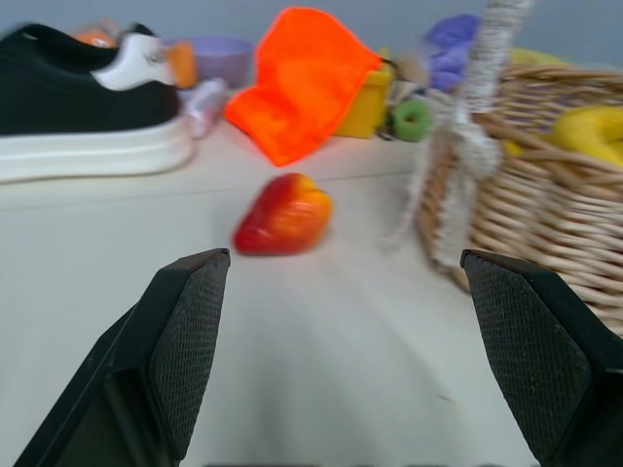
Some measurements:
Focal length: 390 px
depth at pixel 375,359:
0.202 m
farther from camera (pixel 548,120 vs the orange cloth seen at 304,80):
the orange cloth seen at 304,80
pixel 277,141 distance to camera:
0.374 m
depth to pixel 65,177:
0.327 m
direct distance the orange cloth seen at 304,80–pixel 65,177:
0.237 m
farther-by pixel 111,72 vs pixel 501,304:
0.193 m
